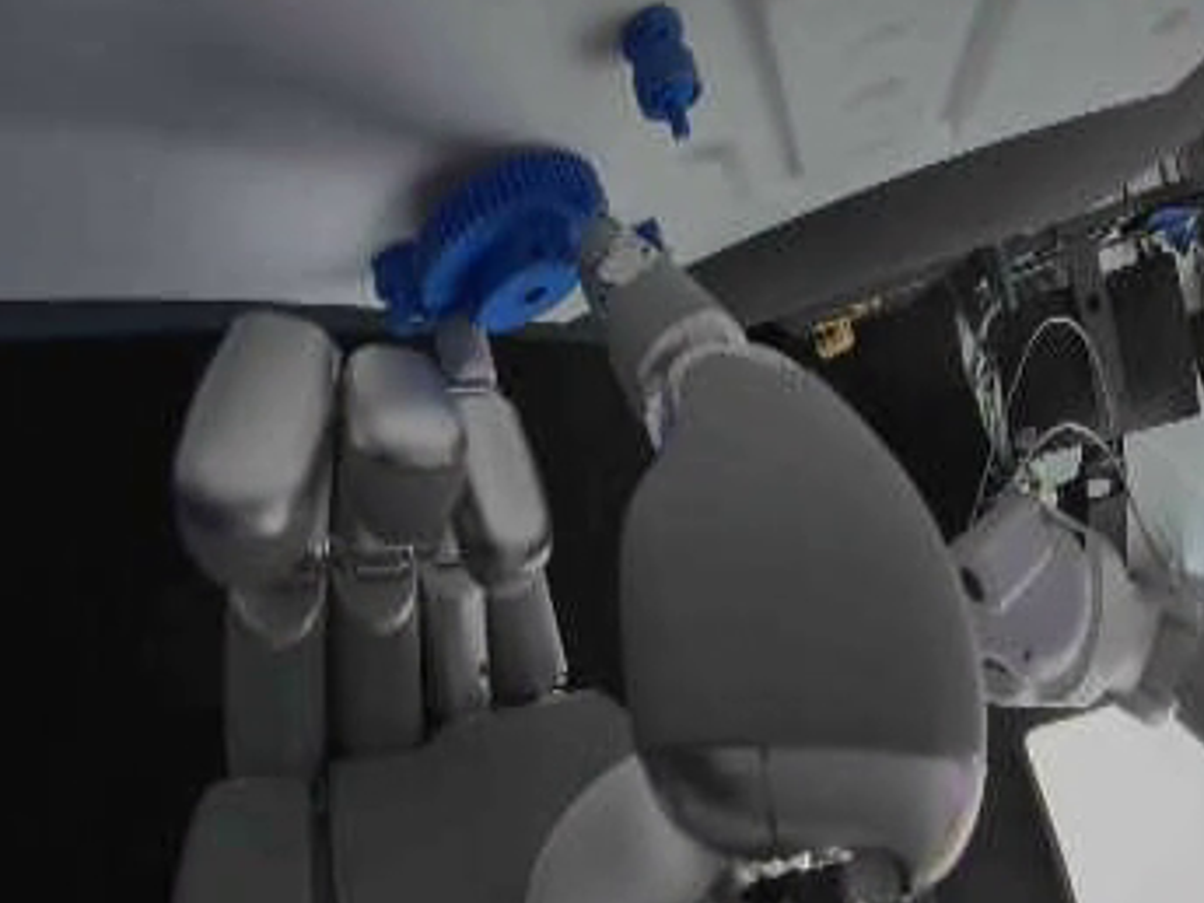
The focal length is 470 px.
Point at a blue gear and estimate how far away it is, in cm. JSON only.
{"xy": [502, 250], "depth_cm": 12.3}
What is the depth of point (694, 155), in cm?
14.3
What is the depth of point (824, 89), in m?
0.109
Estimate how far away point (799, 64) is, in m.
0.097
